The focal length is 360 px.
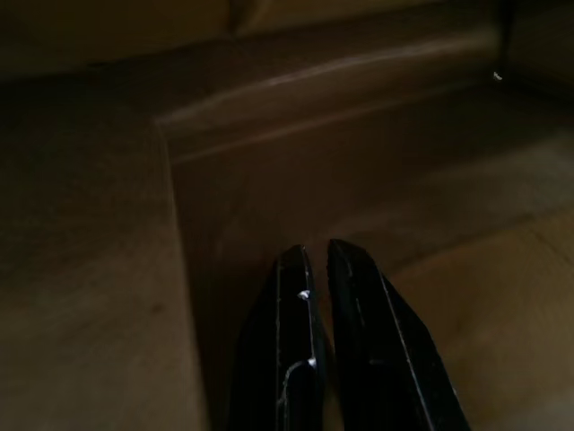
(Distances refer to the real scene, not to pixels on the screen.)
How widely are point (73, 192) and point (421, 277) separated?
0.094 metres

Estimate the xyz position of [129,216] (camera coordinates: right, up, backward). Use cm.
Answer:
(-3.7, 0.0, -8.6)

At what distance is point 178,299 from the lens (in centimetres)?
8.0

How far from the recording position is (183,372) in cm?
7.0

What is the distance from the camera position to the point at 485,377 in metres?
0.085

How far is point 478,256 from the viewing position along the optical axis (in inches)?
4.13

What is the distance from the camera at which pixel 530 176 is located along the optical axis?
4.87 inches

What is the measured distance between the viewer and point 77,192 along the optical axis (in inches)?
3.35

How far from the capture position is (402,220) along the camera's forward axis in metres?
0.114

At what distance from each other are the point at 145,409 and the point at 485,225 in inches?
4.24

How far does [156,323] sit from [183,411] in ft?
0.060

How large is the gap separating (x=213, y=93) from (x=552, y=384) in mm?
120

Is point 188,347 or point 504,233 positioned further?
point 504,233

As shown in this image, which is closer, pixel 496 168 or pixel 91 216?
pixel 91 216

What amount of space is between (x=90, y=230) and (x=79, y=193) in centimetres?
1.1

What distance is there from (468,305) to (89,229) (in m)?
0.098

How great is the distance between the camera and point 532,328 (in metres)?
0.092

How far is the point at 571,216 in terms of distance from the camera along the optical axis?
10.4 centimetres

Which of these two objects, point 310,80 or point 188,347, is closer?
point 188,347

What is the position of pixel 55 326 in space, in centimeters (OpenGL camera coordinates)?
(-4.6, -2.2, -7.0)

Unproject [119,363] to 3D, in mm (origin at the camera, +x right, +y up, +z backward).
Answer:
(-32, -29, -68)
